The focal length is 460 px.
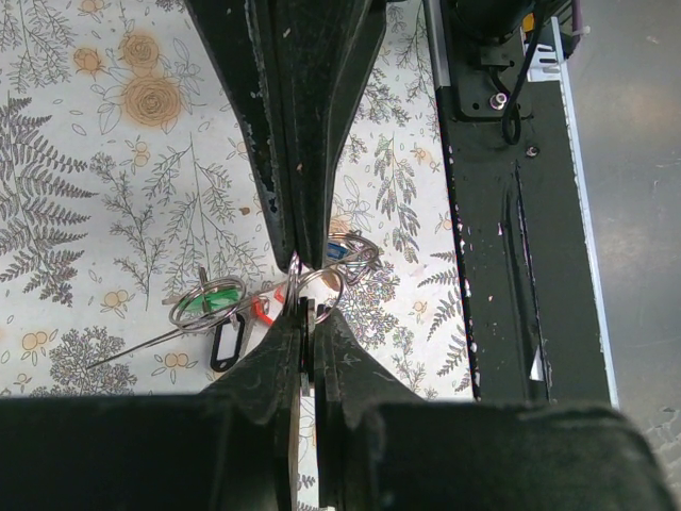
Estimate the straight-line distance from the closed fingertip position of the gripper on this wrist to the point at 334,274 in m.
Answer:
0.20

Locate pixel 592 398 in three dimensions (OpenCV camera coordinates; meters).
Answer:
(0.212, 0.121, 0.391)

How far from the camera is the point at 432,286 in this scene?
1.236 ft

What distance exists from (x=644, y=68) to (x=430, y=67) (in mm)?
223

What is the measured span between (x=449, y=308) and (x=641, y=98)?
0.942 feet

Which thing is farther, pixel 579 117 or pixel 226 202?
pixel 579 117

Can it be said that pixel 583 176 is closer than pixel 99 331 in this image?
No

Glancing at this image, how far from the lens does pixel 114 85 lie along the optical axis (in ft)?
1.12

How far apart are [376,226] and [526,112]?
17.4cm

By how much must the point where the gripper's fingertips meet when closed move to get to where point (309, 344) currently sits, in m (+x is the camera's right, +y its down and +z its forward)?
(0.001, 0.001, -0.041)

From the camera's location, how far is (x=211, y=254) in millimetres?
340

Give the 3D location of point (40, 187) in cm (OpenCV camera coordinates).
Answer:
(-21.6, -4.9, 31.9)

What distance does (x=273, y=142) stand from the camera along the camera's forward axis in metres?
0.10

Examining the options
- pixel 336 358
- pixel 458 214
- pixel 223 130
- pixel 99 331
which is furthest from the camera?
pixel 458 214

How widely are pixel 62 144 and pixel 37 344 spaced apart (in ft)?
0.48

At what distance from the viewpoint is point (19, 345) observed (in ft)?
0.99

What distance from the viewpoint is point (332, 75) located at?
9.1cm

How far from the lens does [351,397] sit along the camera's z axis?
0.249 ft

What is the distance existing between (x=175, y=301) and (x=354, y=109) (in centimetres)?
24.8

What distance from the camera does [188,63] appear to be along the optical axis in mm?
356

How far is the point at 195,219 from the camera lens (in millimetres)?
341

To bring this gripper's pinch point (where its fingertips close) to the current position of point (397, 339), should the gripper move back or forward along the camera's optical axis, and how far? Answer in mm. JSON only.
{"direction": "forward", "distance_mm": 215}

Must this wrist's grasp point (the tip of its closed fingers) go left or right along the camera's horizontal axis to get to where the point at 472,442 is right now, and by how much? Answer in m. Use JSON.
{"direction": "right", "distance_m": 0.018}

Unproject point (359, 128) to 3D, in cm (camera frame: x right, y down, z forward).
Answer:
(1.5, -10.5, 38.2)

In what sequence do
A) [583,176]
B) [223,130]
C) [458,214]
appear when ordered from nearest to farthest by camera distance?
[223,130] < [458,214] < [583,176]

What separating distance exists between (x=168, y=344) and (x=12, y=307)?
0.358 feet

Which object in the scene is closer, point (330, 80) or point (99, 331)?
point (330, 80)
